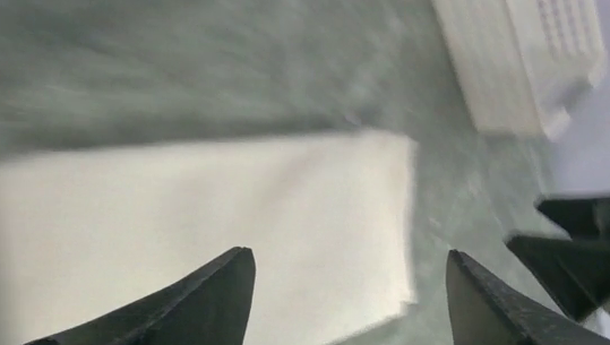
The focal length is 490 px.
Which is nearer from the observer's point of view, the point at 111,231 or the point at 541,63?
the point at 111,231

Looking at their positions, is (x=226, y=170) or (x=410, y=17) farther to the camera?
(x=410, y=17)

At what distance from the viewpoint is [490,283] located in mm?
105

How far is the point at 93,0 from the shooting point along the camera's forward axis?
0.946 feet

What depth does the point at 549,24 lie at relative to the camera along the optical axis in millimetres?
595

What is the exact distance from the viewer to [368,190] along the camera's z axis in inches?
16.21

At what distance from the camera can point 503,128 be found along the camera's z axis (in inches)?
19.43

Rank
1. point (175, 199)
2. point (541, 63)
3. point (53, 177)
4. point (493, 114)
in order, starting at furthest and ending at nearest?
point (541, 63), point (493, 114), point (175, 199), point (53, 177)

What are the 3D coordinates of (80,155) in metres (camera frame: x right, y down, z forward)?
(-0.119, -0.009, 0.281)

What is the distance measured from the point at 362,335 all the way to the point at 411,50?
0.864 ft

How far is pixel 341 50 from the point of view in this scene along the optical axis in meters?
0.402

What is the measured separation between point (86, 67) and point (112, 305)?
0.133 meters

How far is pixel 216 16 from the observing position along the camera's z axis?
0.335 m

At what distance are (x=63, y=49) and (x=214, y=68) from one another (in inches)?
3.40

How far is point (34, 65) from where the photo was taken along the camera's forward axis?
0.886 ft

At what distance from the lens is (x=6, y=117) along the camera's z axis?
0.857 ft

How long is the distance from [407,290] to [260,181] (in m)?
0.188

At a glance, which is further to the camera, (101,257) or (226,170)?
(226,170)

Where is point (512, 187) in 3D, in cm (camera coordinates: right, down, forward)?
(25.4, 1.8, 57.1)

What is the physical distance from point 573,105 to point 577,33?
134mm

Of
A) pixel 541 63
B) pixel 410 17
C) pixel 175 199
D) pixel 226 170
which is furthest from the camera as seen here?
pixel 541 63

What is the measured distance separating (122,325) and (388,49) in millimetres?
389

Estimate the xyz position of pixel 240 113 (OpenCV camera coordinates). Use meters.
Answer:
(-0.042, -0.039, 0.343)
